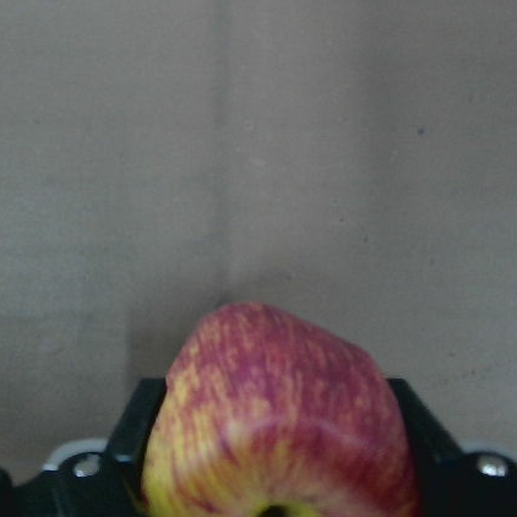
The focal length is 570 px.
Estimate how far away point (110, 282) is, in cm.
17.0
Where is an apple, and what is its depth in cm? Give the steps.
Location: (278, 424)
Opposite edges: (159, 409), (398, 409)
Size in the image = 398 − 159 = 239 px
Physical size ≈ 5.2 cm
Distance from the camera = focal length × physical size / size in the image = 570 × 5.2 / 239 = 12.4 cm
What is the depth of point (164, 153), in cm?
16.9
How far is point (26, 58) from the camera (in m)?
0.164
